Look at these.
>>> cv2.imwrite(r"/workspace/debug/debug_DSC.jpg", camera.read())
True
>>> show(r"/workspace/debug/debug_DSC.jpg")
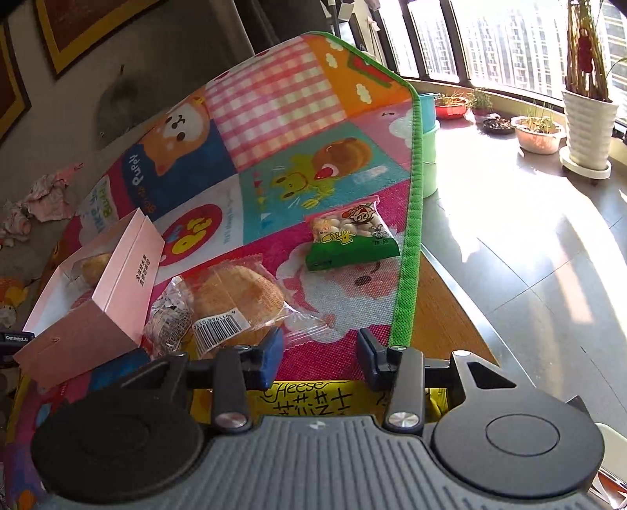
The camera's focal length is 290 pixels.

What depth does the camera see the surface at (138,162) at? ~425 millimeters.
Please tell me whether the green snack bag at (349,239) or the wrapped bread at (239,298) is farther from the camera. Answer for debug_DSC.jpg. The green snack bag.
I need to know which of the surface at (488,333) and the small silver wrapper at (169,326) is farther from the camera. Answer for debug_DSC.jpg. The small silver wrapper at (169,326).
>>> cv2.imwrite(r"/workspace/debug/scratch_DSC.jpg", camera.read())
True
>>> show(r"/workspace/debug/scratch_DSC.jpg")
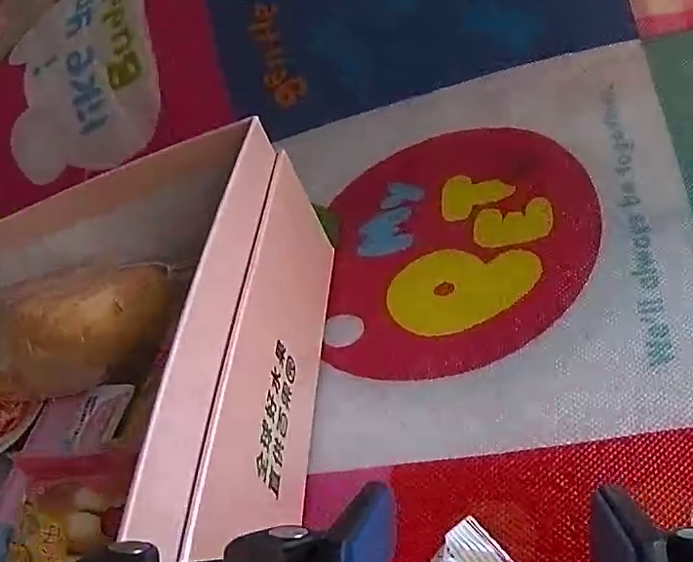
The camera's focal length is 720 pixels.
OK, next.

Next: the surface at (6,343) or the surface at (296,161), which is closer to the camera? The surface at (6,343).
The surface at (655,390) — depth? ~184 millimeters.
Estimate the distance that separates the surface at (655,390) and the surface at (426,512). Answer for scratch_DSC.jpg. ~71 millimeters.
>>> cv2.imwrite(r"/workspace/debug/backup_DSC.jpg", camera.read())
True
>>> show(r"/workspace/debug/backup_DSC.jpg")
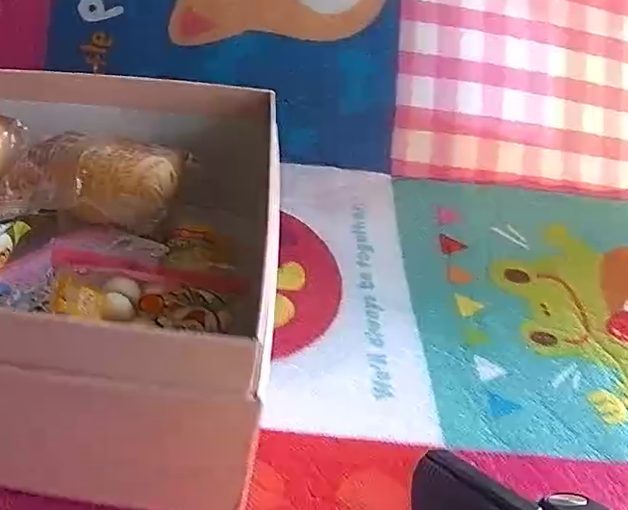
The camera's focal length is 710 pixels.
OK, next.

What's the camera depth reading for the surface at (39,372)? ~171 millimeters.
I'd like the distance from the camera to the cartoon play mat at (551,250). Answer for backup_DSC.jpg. ~371 millimeters.
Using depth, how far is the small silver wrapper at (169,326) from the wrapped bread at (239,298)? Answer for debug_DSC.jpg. ~79 millimeters.
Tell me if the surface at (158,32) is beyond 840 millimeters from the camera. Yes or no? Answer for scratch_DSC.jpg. No.
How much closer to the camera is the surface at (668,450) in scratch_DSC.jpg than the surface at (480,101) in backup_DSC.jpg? 231 millimeters.
